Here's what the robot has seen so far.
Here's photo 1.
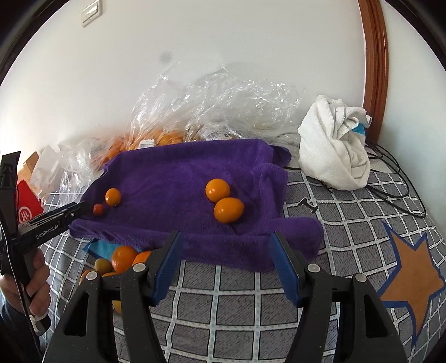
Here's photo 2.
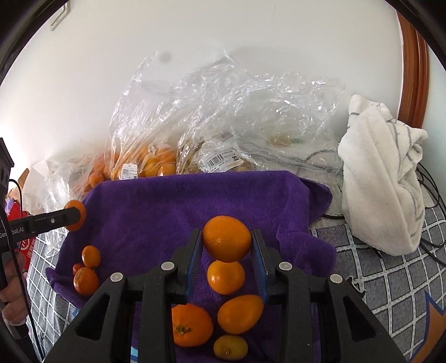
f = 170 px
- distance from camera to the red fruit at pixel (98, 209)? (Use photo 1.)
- 23.9 cm
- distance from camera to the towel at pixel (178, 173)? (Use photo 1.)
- 30.9 cm
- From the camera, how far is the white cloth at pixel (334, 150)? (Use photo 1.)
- 20.5 cm
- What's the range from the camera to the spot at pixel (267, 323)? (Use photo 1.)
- 12.4 cm
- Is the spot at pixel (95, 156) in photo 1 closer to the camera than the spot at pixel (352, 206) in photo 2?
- Nope
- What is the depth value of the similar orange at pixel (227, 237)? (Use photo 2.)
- 10.4 cm
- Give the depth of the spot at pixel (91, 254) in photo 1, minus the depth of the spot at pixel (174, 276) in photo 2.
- 12.2 cm
